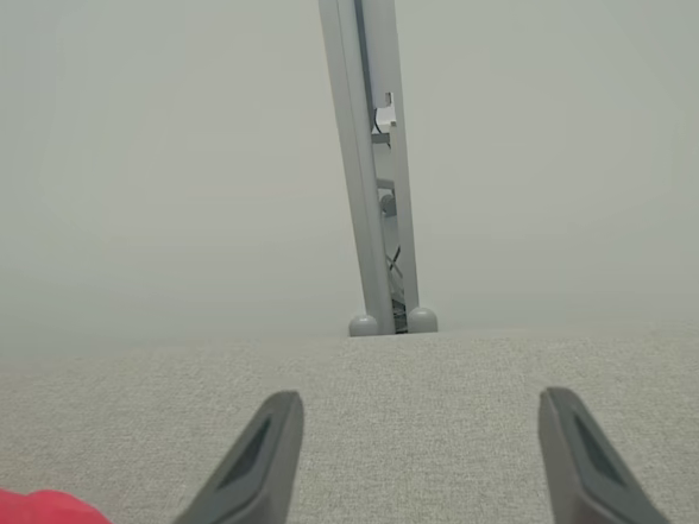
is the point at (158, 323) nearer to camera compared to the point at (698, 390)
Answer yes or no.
No.

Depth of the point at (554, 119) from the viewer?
About 662 mm from the camera.

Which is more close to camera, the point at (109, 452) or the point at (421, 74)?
The point at (109, 452) is closest.

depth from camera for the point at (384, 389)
Maybe 379 mm.

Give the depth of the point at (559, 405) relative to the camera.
92 mm.

